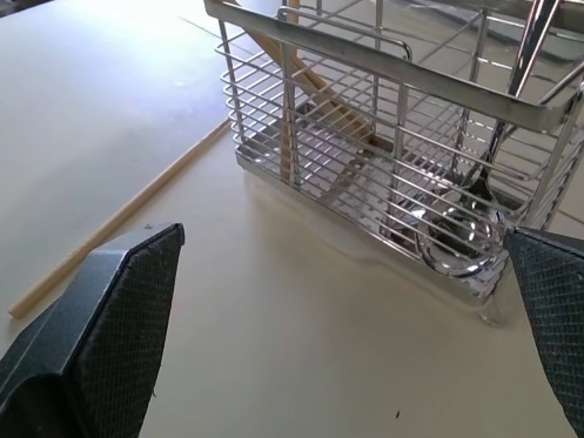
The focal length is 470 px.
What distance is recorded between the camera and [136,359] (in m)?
0.073

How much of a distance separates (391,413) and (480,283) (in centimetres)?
8.8

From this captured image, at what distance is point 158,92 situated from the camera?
0.458 m

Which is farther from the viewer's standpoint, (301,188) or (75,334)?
(301,188)

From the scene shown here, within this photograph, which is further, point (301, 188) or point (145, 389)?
point (301, 188)

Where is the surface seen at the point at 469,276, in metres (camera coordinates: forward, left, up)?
(0.255, -0.096, -0.031)

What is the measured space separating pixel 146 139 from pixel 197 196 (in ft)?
0.318

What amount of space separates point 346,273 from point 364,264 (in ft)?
0.043

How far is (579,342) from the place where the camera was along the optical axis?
0.251ft

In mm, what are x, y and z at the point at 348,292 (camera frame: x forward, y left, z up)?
(273, -33, -43)

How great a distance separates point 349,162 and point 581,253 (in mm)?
260

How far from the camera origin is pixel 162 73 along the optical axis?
0.485 meters

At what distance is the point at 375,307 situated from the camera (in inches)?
10.44

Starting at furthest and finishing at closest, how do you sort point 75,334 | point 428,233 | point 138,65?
point 138,65
point 428,233
point 75,334

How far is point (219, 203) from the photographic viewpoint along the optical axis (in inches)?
13.27

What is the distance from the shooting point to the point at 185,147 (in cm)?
38.9

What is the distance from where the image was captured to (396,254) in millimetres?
284

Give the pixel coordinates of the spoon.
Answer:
(465, 236)
